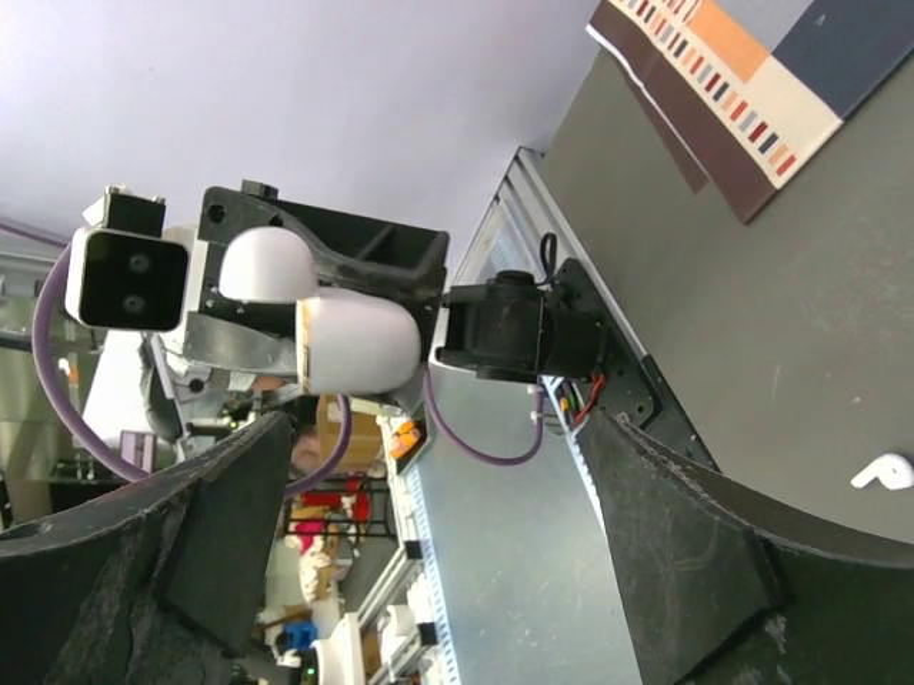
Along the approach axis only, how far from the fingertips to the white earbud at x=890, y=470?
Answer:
Approx. 5 cm.
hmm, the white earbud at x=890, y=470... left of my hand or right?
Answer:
Right, that's it.
